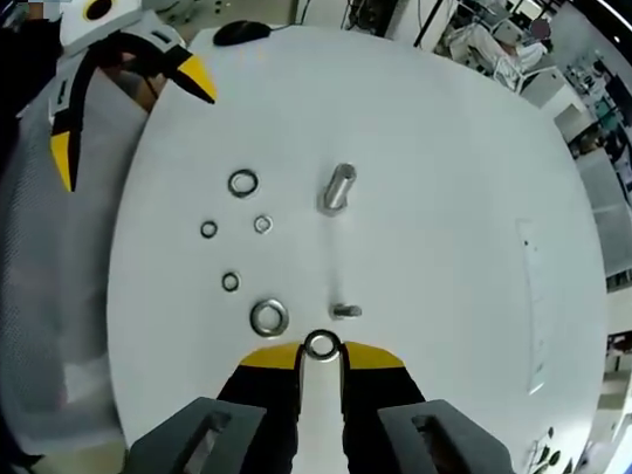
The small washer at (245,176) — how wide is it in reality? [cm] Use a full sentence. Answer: The small washer at (245,176) has a width of 3.3 cm.
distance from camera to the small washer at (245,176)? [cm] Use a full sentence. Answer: The range from the camera to the small washer at (245,176) is 26.0 cm.
